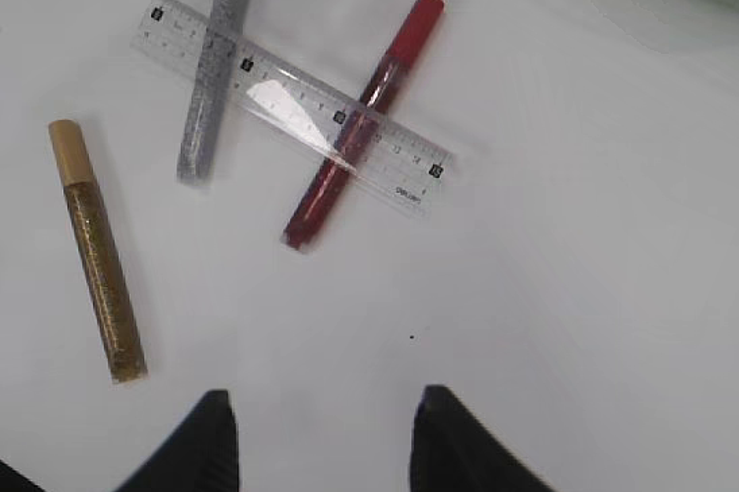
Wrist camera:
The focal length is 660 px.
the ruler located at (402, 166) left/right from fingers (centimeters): right by 4.0
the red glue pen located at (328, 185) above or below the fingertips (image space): above
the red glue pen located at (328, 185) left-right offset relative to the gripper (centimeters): right by 0.7
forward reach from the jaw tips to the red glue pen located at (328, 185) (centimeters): 19.1
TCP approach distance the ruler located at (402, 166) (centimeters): 18.7
